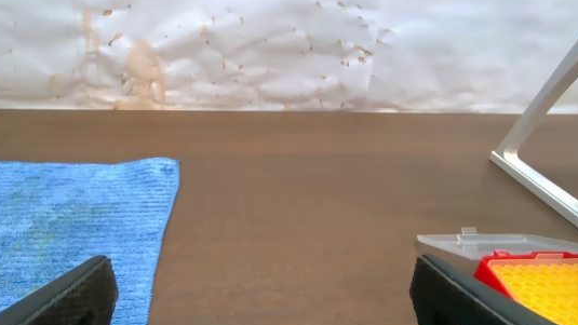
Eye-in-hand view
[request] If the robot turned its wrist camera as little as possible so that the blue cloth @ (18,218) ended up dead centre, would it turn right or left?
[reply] left
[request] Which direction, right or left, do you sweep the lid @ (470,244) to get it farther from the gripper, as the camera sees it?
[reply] right
